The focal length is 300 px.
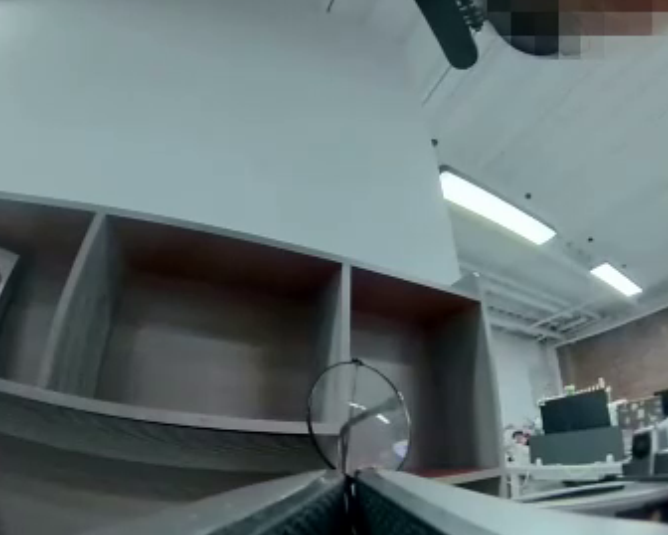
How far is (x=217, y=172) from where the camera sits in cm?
59.2

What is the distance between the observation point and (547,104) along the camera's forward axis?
1.616 m

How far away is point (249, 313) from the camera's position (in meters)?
0.447

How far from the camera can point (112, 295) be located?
361 millimetres

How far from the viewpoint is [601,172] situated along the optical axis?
1915 millimetres

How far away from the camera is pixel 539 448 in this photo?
179.5 centimetres

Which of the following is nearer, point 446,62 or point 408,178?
point 408,178

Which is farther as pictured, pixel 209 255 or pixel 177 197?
pixel 177 197

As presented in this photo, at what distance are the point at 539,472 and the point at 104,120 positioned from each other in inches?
118.37

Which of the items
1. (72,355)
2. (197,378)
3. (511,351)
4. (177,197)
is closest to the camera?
(72,355)

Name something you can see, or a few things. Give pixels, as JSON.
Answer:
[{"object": "glasses", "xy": [356, 416]}]

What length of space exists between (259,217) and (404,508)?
55.3 centimetres

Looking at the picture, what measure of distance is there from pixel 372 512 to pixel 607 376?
212.92 inches

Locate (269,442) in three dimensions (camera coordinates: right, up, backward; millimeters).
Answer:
(-90, -233, -356)

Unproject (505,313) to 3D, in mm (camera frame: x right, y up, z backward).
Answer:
(2466, -595, -3900)

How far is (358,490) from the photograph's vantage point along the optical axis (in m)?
0.088

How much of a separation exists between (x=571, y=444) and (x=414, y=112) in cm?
241.4

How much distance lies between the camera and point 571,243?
2.661 meters
